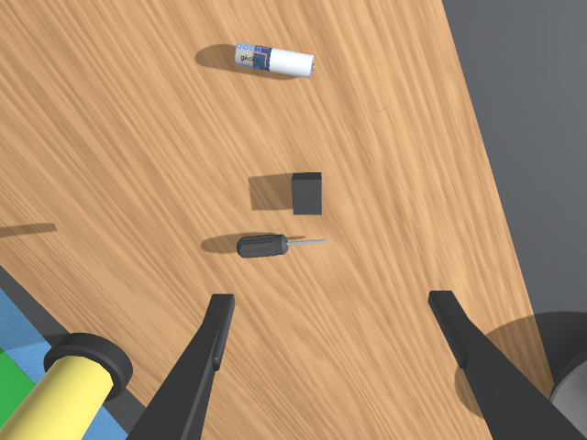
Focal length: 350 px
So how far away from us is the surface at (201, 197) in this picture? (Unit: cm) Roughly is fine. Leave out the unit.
29
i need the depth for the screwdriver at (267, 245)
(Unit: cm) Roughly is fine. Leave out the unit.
29
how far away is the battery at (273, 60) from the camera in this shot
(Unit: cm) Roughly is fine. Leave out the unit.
22
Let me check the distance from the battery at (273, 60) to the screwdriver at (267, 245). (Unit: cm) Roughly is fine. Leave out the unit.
14
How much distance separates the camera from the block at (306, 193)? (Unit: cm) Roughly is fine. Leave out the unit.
26
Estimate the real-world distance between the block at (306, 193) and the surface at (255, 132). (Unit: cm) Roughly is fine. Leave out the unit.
6
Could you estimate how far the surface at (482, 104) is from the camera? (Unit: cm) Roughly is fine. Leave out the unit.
24
